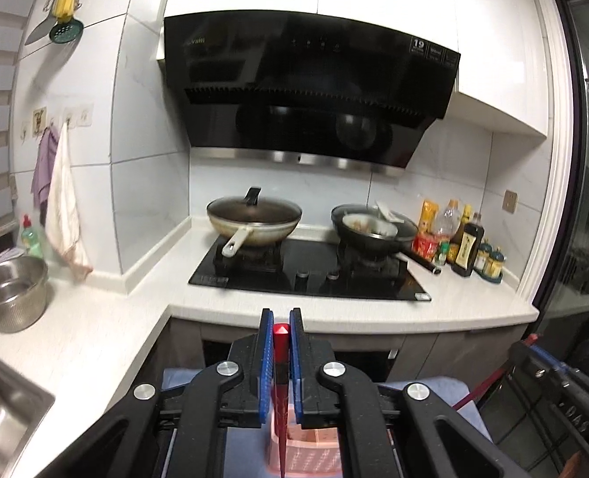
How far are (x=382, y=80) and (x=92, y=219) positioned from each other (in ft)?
2.962

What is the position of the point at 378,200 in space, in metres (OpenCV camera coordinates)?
(0.382, -0.174, 1.185)

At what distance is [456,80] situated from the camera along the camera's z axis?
644 millimetres

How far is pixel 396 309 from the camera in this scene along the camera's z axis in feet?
2.439

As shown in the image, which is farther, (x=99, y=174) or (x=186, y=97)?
(x=186, y=97)

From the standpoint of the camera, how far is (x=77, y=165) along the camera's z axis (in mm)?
520

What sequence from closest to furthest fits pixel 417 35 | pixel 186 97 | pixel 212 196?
pixel 417 35 → pixel 186 97 → pixel 212 196

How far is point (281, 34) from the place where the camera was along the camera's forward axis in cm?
59.7

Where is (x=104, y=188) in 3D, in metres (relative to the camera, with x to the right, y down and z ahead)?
(-0.469, -0.130, 0.549)

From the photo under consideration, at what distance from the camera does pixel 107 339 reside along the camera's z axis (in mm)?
475

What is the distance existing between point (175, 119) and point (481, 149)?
141.4 cm

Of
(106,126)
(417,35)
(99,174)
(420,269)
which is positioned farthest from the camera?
(420,269)

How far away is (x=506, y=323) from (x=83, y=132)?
1.440m

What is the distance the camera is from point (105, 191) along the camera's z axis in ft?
1.811

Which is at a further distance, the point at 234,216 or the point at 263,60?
the point at 234,216

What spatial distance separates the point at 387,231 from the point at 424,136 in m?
0.511

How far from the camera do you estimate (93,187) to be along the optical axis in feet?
1.788

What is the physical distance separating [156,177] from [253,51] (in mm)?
505

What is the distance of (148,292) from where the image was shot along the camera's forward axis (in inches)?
26.73

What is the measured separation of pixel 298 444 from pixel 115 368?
1.274 ft

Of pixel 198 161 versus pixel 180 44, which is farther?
pixel 198 161

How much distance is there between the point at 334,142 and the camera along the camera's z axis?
989mm

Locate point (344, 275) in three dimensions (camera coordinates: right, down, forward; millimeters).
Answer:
(169, 123, 906)
